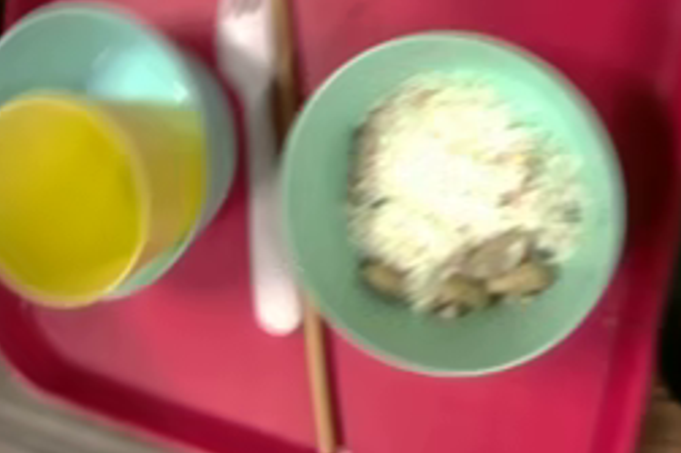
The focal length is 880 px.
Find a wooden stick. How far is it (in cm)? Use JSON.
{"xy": [321, 378], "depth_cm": 37.3}
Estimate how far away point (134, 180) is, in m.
0.314
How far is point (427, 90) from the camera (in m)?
0.338
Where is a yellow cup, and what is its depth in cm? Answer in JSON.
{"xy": [85, 166], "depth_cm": 31.5}
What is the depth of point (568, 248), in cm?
33.1
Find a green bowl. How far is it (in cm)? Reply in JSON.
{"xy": [476, 343], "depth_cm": 32.8}
